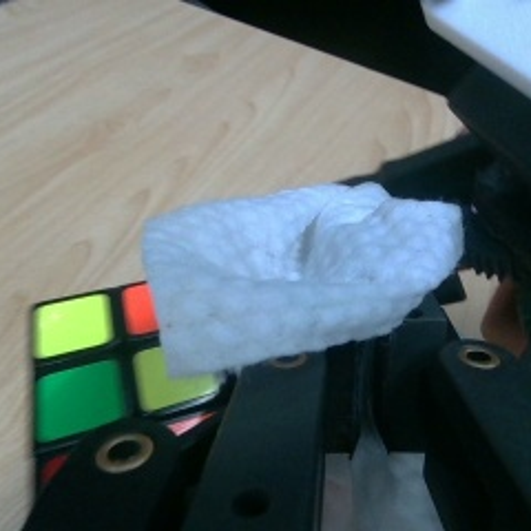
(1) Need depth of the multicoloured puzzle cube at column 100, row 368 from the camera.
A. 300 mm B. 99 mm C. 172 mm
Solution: B
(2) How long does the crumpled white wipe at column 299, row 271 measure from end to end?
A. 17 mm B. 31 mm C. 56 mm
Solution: C
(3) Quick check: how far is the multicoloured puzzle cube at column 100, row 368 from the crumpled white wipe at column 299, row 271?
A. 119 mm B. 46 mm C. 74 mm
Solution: B
